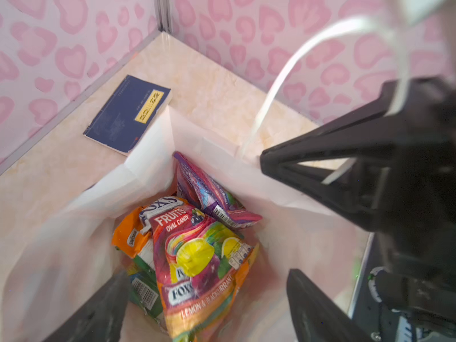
<question>Sideways direction to move the gripper away from the blue book?</question>
<answer>right</answer>
<question>The blue book stays put; to reach it, must the snack packet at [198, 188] move farther from the camera or closer to it?</question>
<answer>farther</answer>
<question>In comparison with the snack packet, is the blue book positioned left or right in the photo?</question>
<answer>left</answer>
<question>For the snack packet at [198, 188] to reach the location of the white label at [181, 292], what distances along the camera's left/right, up/down and forward/back are needed?</question>
<answer>left: 0.5 inches, down: 3.2 inches, back: 2.3 inches</answer>
<question>With the snack packet as the fixed target, is the blue book moved down or up in the image?</question>
<answer>down</answer>
